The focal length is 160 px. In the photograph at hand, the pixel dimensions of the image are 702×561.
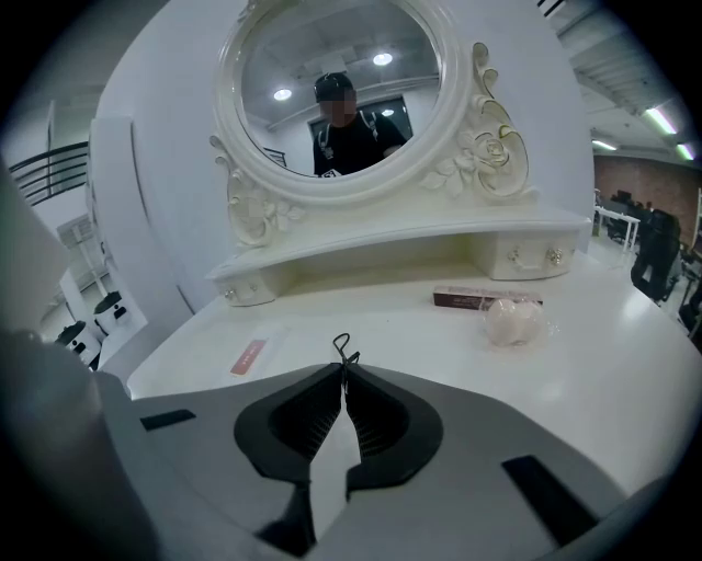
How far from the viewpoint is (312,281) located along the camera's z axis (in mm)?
360

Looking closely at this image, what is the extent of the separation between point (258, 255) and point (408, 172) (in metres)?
0.320

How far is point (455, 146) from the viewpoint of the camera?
204 mm

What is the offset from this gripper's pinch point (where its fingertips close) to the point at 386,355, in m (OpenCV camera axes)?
(0.044, 0.018, 0.045)

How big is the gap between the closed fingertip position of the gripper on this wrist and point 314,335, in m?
0.104

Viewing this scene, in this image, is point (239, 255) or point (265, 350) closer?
point (265, 350)

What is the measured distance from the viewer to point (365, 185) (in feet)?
0.880

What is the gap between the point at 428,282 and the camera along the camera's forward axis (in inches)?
9.68

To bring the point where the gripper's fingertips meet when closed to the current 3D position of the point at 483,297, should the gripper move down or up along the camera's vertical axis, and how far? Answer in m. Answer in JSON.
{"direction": "up", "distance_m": 0.036}

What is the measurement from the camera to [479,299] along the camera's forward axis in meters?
0.160

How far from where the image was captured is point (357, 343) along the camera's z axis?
176 millimetres

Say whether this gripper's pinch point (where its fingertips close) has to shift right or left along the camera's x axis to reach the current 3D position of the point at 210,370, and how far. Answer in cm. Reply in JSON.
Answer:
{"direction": "left", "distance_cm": 18.4}

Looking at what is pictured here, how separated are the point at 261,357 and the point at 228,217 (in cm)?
38.4

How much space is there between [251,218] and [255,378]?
344 mm

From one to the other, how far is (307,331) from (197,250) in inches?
24.74

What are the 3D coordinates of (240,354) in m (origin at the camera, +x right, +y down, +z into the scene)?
(-0.138, 0.093, 0.181)

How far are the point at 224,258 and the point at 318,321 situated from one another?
469 millimetres

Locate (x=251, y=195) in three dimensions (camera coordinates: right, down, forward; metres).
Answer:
(-0.221, -0.200, 0.324)

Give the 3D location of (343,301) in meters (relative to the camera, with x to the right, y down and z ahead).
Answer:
(-0.007, 0.031, 0.259)

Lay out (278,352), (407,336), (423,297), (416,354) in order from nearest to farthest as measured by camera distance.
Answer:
1. (416,354)
2. (407,336)
3. (278,352)
4. (423,297)

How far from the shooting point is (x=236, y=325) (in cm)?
27.0

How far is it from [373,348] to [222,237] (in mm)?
543

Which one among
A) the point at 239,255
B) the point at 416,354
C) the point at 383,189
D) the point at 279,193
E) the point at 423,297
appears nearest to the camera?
the point at 416,354

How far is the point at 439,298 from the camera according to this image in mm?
187

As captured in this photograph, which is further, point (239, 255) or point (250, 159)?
point (239, 255)

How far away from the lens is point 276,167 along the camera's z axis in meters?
0.294

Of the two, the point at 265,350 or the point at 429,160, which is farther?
the point at 429,160
